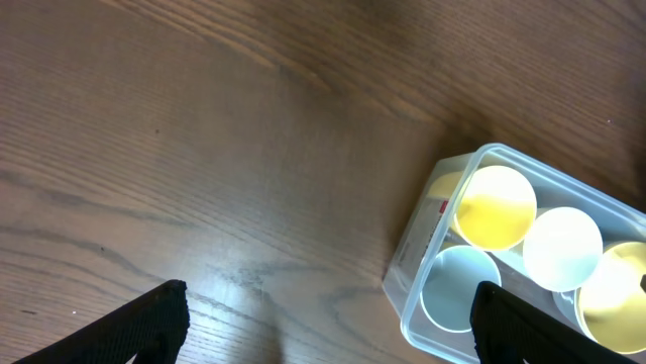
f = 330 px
Operator: Camera view: the container near (561,191) left or right of the gripper?
Robot: right
Operator: Looking at the image, how far left or right of the fingertips is the whitish cup near (462,267)?
Robot: right: 12.7 cm
Operator: How far is the container near (561,191) from me, looking through this camera?
Robot: 31.3 cm
Operator: What is the depth gap between the gripper fingertips and the whitish cup near (462,267), along the approach direction only?
Robot: 16.7 cm
